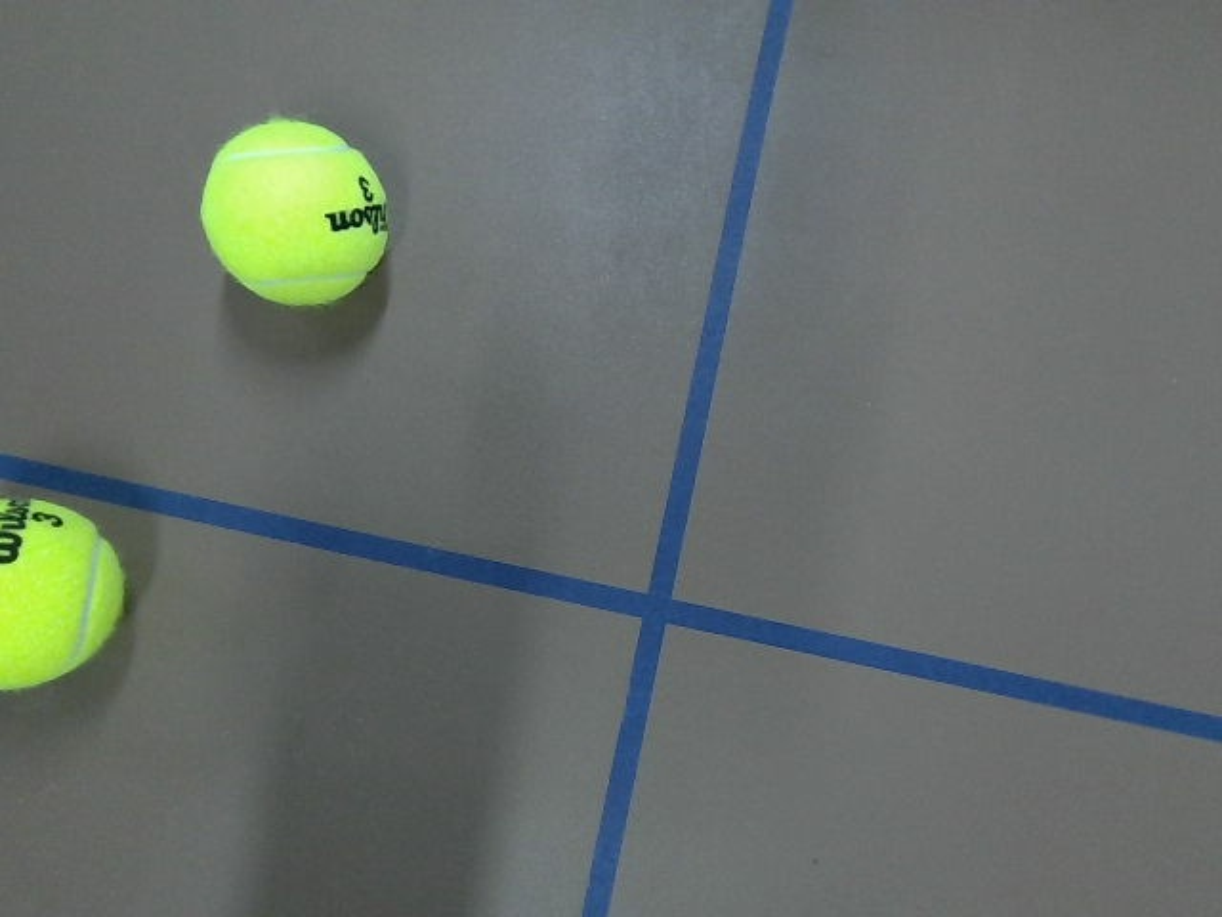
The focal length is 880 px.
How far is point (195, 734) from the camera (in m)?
0.35
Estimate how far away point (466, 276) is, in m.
0.38
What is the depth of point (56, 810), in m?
0.34
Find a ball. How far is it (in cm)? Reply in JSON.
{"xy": [294, 199], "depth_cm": 31.6}
